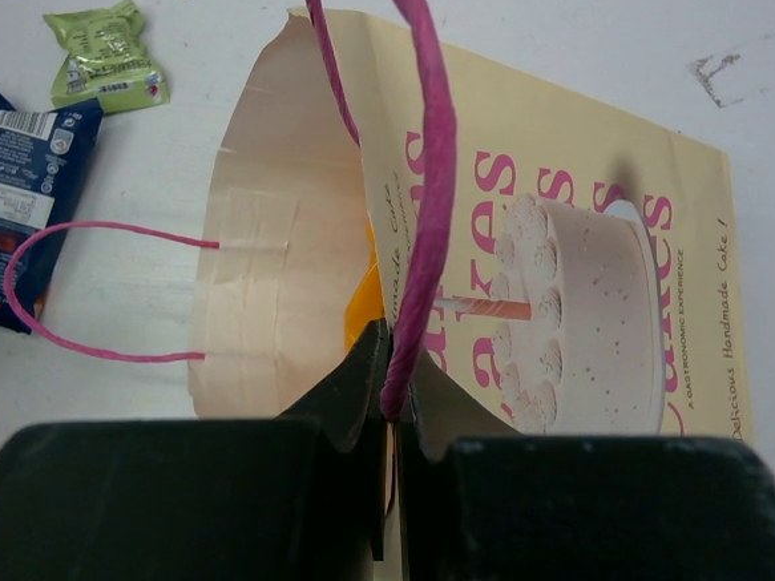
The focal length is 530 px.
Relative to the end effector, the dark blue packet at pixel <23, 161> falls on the left.
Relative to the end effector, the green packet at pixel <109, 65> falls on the left.
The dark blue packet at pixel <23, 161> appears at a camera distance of 15.1 in.
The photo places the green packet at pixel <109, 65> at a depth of 16.4 in.
